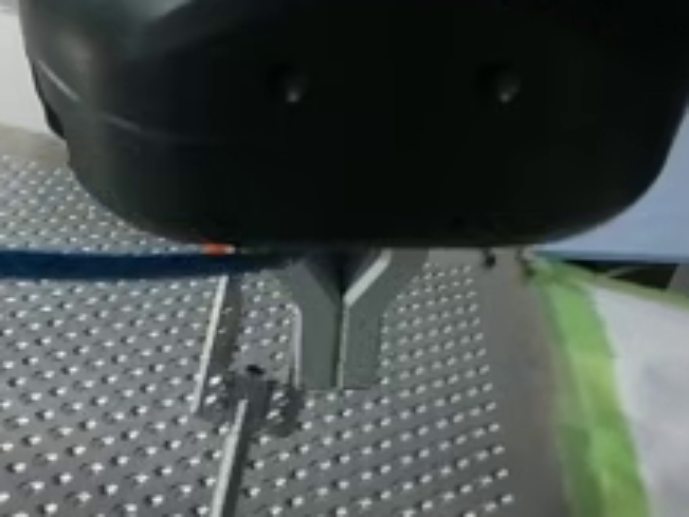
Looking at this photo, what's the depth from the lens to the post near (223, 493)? ~303 millimetres
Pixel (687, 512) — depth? ~497 millimetres
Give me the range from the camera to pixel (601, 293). ~725 millimetres
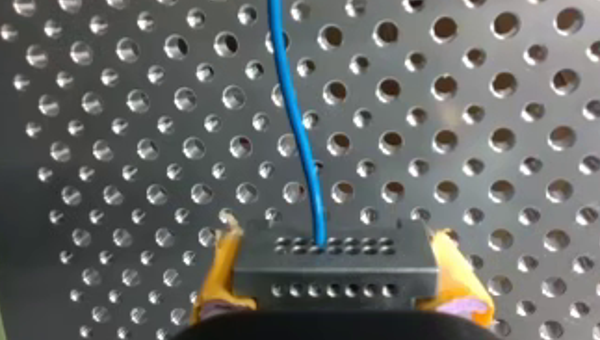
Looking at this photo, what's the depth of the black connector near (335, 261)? ~112 millimetres
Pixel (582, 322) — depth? ~217 millimetres
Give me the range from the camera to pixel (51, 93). ~235 millimetres
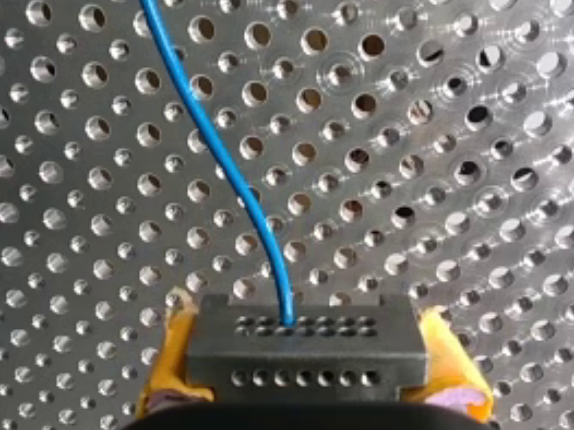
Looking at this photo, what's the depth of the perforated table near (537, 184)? ~238 millimetres
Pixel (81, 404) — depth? ~305 millimetres
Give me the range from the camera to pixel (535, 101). ~228 millimetres
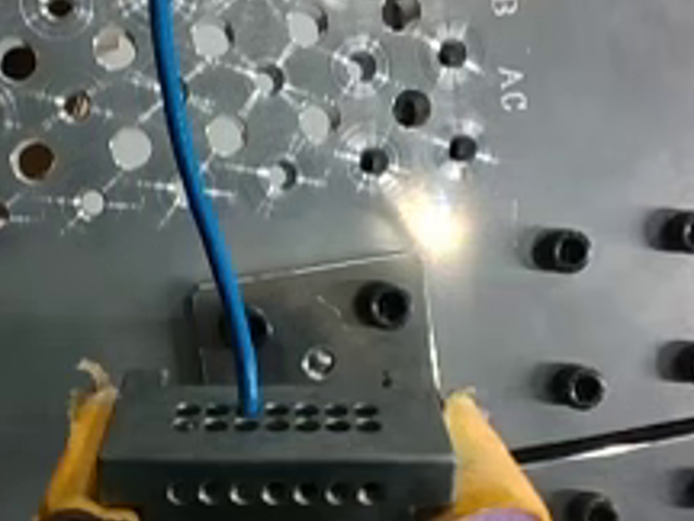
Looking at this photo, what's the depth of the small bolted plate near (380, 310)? ~205 millimetres
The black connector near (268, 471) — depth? ~106 millimetres
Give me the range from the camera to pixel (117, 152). ~196 millimetres
